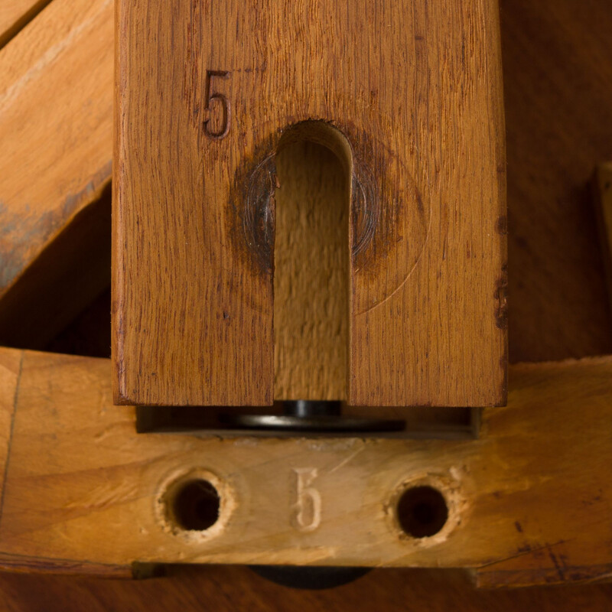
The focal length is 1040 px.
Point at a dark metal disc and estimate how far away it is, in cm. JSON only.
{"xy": [308, 422], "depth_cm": 15.8}
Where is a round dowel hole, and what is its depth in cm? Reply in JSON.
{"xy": [421, 511], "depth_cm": 17.9}
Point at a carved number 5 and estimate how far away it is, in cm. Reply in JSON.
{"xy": [223, 105], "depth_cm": 13.5}
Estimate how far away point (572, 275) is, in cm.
19.2
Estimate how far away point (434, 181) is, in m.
0.136
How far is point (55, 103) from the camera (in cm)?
16.3
